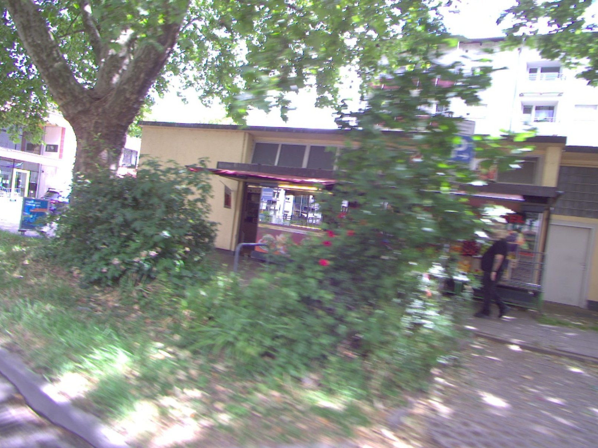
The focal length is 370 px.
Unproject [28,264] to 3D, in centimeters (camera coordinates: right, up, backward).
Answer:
(-433, -63, -621)

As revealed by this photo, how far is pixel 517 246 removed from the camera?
25.9 feet

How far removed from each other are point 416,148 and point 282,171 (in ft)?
23.5

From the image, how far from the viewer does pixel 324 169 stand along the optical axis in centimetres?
1144

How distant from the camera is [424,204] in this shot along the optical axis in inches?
152

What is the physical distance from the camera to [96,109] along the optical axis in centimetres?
730

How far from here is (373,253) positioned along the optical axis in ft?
13.2

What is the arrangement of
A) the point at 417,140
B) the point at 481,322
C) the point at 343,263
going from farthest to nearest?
the point at 481,322 > the point at 343,263 > the point at 417,140

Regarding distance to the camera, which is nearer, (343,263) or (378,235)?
(378,235)

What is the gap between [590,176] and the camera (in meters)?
8.99

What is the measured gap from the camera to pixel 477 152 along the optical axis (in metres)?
3.88

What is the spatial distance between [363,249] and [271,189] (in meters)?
7.36

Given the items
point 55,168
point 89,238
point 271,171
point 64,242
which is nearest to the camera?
point 89,238

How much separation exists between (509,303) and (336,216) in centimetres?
484

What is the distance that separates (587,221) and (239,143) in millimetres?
10317

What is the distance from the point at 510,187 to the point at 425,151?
4.80 metres

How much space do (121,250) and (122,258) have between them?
0.42 meters

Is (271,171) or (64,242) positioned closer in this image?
(64,242)

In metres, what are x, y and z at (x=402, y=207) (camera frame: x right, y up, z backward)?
(1.04, 0.16, -3.63)

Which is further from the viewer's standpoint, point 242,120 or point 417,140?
point 242,120

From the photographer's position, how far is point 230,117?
138 inches

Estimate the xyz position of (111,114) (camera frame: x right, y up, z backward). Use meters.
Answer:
(-3.55, 2.01, -7.35)

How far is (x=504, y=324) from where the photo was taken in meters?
6.36
